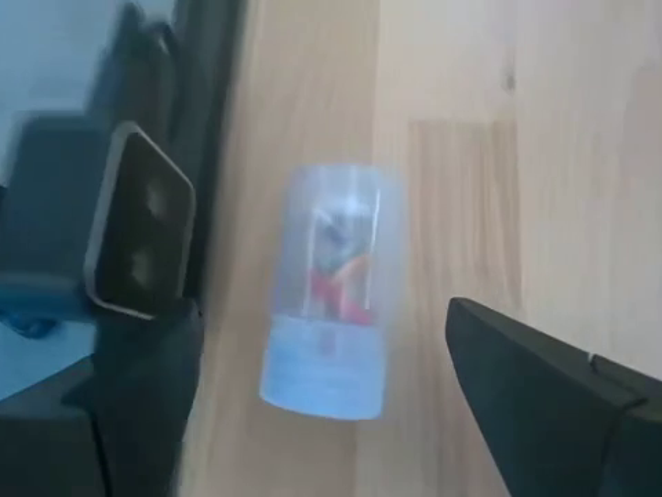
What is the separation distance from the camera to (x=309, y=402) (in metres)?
0.111

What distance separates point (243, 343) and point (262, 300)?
0.047 feet

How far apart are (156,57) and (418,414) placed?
135 millimetres

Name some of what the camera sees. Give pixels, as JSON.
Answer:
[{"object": "clear vial", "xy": [328, 307]}]

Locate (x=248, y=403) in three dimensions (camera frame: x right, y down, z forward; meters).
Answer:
(-0.025, 0.046, 0.131)

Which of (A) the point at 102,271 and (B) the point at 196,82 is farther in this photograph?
(B) the point at 196,82

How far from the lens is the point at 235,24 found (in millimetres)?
167

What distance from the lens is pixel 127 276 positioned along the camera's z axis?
100 mm

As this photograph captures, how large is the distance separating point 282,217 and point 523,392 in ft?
0.293

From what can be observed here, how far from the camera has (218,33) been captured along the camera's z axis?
0.535ft

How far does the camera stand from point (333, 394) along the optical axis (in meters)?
0.113

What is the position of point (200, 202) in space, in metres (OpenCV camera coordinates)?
(-0.042, -0.015, 0.141)

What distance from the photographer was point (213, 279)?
0.140m

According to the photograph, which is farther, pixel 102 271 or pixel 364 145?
pixel 364 145

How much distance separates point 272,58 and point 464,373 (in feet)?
0.416

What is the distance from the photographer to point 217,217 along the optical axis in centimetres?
14.6

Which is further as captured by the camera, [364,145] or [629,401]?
[364,145]

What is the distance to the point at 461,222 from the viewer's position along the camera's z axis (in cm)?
14.5
